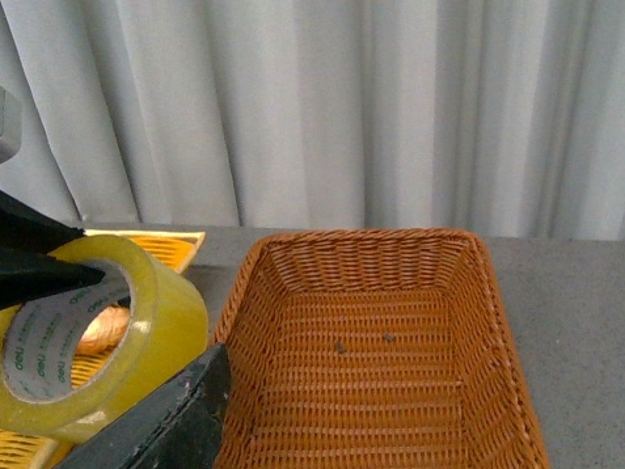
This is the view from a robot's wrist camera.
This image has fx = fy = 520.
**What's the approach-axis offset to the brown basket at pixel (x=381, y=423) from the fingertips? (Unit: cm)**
20.4 cm

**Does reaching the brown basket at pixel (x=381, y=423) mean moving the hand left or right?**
left

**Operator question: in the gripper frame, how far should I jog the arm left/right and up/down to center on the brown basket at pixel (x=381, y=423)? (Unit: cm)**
left 1.7 cm; down 25.8 cm

